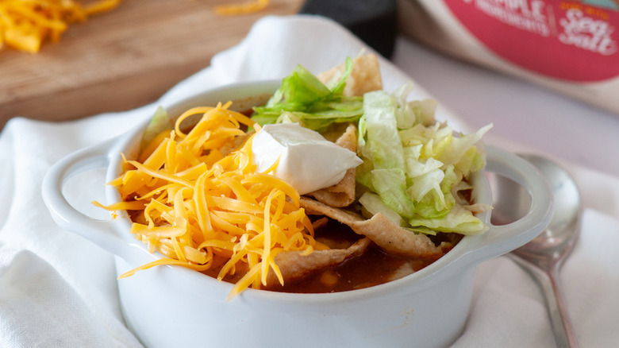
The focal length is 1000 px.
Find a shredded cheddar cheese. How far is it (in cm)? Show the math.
Location: (213, 201)
Opposite edges: (125, 160), (306, 253)
Apparent size = √((306 - 125)² + (253 - 160)²) = 203 px
True size ≈ 6.4 cm
Distance from the camera = focal length × true size / apparent size = 1000 × 6.4 / 203 = 31.5 cm
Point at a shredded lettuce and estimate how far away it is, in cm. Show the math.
Location: (416, 164)
Opposite edges: (370, 93), (460, 233)
Apparent size = √((460 - 370)² + (233 - 93)²) = 166 px
True size ≈ 5.8 cm
Distance from the camera = focal length × true size / apparent size = 1000 × 5.8 / 166 = 34.9 cm
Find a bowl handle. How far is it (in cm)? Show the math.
Location: (71, 214)
Opposite edges: (65, 156), (125, 260)
Apparent size = √((125 - 65)² + (260 - 156)²) = 120 px
True size ≈ 4.0 cm
Distance from the camera = focal length × true size / apparent size = 1000 × 4.0 / 120 = 33.3 cm
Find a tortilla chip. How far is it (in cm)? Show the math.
Location: (379, 230)
Opposite edges: (300, 202), (441, 254)
Apparent size = √((441 - 300)² + (254 - 202)²) = 150 px
True size ≈ 4.9 cm
Distance from the camera = focal length × true size / apparent size = 1000 × 4.9 / 150 = 32.7 cm
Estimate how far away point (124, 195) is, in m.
0.338
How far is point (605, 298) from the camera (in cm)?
39.2
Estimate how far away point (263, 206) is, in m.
0.313
